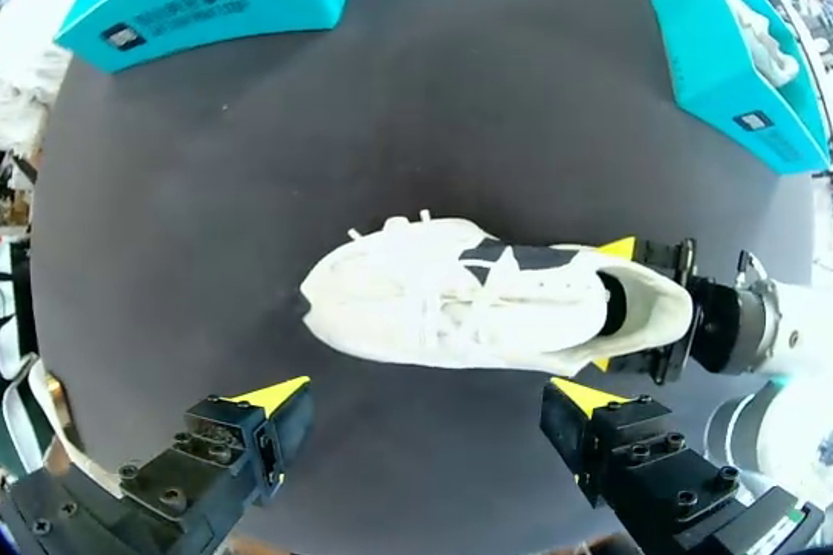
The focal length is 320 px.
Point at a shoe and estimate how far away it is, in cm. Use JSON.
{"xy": [422, 292], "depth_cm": 20.0}
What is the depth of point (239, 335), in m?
0.263
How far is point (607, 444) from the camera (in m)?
0.062
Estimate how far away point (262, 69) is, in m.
0.247
